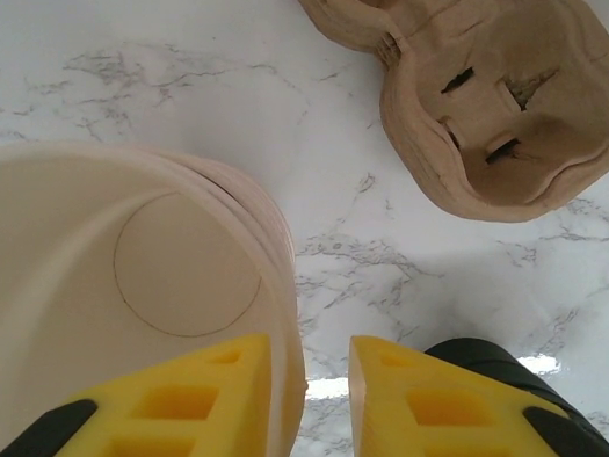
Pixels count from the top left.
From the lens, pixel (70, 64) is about 28.2 centimeters away.
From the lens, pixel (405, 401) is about 6.7 centimeters away.
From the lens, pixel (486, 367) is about 25.7 centimeters away.
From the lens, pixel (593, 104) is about 22.0 centimeters away.
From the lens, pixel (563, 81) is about 22.7 centimeters away.
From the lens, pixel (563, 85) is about 22.7 centimeters away.
